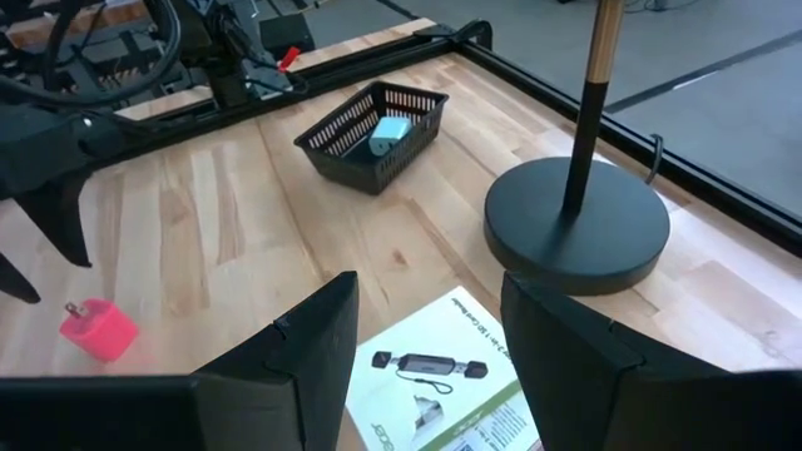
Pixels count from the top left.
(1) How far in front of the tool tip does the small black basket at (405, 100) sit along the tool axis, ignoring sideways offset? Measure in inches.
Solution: 17 inches from the fingertips.
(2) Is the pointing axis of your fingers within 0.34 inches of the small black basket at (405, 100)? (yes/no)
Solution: No.
